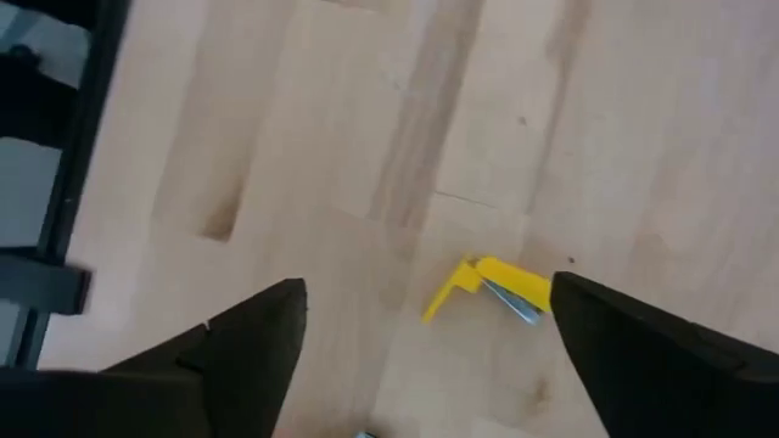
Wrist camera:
Question for the scene: gripper goes 100 mm ahead in its facing direction — is the small yellow stapler remover located at 514,280 still beyond it? Write 1 for yes and 0 for no.

0

How much lateral travel brings the tool tip in line with the small yellow stapler remover located at 514,280? Tell me briefly.

Roughly 44 mm right.

